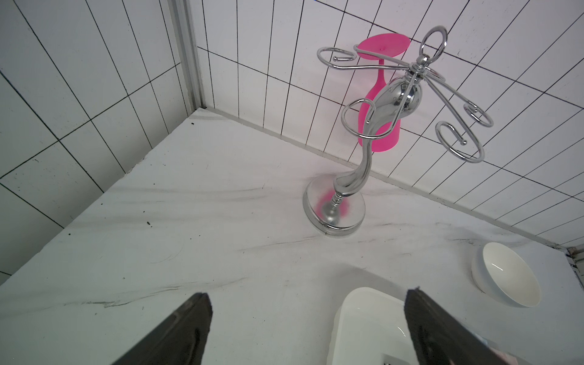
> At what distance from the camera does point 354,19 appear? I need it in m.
0.380 m
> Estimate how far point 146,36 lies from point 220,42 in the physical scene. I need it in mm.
141 mm
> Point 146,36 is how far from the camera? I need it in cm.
39.7 cm
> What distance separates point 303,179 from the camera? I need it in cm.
50.8 cm
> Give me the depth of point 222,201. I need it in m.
0.424 m
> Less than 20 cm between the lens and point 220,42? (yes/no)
no
